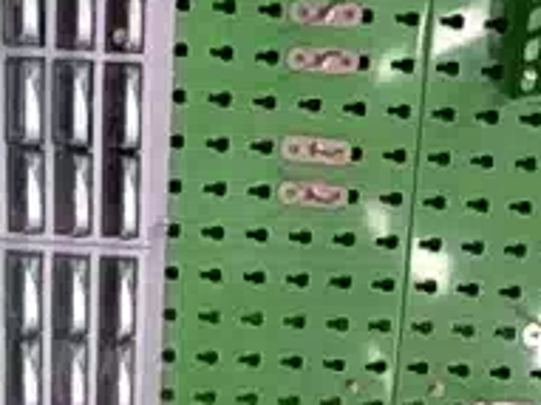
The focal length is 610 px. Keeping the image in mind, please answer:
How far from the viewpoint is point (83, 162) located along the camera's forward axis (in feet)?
1.876

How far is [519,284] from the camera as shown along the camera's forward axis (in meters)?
0.786

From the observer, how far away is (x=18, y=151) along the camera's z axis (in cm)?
57.6

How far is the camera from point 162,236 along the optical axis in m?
0.729

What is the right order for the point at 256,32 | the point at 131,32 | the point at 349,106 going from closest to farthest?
the point at 131,32 → the point at 256,32 → the point at 349,106

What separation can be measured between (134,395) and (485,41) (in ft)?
1.883

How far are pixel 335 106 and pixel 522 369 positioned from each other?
0.421 meters

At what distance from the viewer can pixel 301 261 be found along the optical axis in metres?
0.771

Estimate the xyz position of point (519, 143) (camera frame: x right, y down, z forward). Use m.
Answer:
(0.307, -0.073, 0.767)

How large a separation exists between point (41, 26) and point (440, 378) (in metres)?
0.630

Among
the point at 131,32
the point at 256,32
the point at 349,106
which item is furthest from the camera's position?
the point at 349,106

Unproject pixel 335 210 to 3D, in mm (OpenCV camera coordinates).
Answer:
(80, 11, 766)

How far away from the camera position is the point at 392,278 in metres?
0.778

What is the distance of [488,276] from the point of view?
0.784m

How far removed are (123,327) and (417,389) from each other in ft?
1.347

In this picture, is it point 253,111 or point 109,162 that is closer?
point 109,162

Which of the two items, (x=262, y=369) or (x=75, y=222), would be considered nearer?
(x=75, y=222)

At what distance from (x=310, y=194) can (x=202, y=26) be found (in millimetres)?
240

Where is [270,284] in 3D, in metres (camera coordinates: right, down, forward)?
(-0.001, 0.104, 0.772)

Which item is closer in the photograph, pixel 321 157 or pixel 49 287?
pixel 49 287

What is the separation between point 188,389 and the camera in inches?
30.80

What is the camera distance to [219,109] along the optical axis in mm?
744

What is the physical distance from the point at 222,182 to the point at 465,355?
15.18 inches
